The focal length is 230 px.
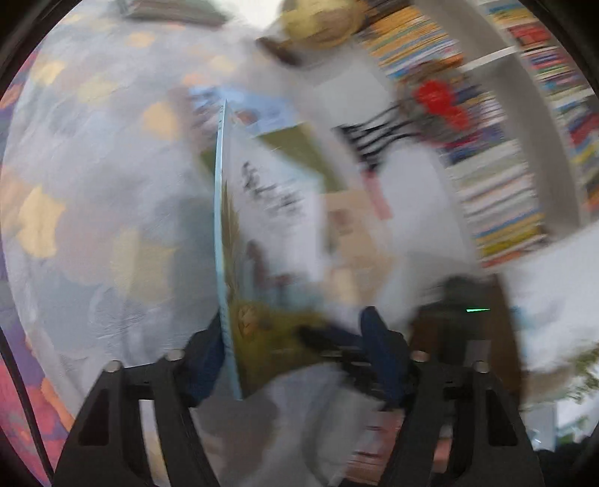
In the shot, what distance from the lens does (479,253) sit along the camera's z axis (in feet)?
1.454

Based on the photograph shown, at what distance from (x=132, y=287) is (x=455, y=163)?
2.068ft

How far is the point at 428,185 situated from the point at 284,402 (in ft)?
1.709

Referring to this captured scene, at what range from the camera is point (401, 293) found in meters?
0.409

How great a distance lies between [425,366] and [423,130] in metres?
0.500

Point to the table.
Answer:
(94,187)

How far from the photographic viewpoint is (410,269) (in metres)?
0.509

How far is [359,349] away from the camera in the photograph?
130 millimetres

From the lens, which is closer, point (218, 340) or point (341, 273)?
point (218, 340)

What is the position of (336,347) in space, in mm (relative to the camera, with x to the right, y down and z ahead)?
(27, 68, 145)

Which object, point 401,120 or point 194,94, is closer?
point 194,94

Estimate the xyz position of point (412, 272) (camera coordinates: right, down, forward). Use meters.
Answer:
(0.286, 0.061, 0.516)

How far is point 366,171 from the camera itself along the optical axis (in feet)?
1.630

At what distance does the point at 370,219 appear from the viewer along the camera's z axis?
39.5 centimetres

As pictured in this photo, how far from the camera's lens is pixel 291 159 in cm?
26.5

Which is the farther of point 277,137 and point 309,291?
point 277,137

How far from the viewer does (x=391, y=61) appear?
0.408 metres

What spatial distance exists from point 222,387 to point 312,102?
52.3cm
